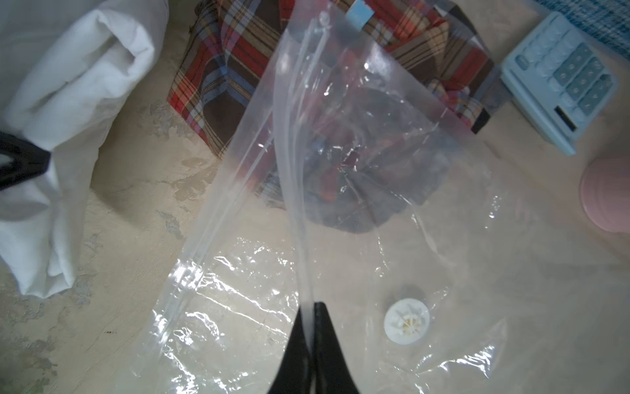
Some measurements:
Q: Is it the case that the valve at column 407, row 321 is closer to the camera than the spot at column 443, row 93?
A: no
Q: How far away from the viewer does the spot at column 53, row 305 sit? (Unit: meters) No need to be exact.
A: roughly 0.25 meters
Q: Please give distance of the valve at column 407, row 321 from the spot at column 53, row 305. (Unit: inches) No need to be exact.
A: roughly 16 inches
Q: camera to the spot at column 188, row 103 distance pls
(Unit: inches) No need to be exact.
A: roughly 10 inches
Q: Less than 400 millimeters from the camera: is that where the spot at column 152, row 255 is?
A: yes
